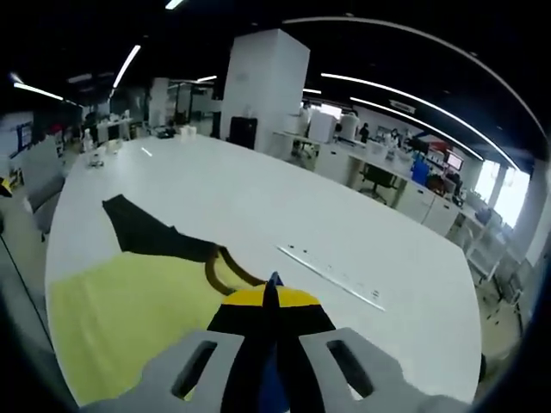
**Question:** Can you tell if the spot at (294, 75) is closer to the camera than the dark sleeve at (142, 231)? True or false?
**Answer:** false

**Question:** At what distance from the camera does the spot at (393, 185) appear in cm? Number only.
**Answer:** 249.3

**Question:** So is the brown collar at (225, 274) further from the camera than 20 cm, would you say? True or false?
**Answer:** true

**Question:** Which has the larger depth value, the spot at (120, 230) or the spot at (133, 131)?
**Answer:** spot at (133, 131)

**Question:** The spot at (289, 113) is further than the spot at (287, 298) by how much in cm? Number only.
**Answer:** 278.3

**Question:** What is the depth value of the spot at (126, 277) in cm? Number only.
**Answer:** 24.4

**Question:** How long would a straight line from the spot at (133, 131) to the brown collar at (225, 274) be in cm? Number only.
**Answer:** 575.4

